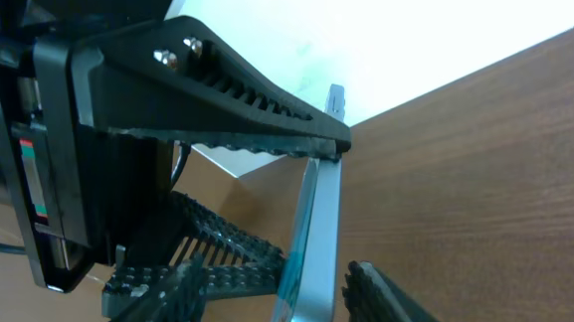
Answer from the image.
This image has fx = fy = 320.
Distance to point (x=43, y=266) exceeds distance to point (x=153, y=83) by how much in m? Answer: Measured from the camera, point (x=43, y=266) sits behind point (x=153, y=83) by 0.035 m.
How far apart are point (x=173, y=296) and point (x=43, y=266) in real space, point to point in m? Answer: Straight-line distance, point (x=173, y=296) to point (x=43, y=266): 0.079 m.
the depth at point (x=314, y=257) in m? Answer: In camera coordinates, point (x=314, y=257) has a depth of 0.068 m.
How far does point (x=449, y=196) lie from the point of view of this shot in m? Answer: Along the camera's viewing axis, point (x=449, y=196) is 0.345 m out.
